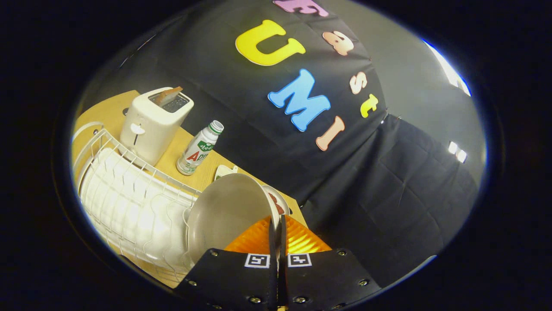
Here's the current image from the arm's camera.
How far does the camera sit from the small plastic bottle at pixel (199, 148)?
about 28.8 centimetres
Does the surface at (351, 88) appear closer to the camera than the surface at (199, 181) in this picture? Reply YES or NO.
NO
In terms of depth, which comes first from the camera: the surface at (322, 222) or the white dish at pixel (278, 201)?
the white dish at pixel (278, 201)
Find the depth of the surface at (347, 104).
about 85.1 centimetres
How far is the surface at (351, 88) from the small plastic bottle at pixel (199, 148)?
about 101.8 centimetres
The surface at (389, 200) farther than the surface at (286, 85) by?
about 15.1 centimetres
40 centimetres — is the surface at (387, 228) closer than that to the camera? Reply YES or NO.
NO
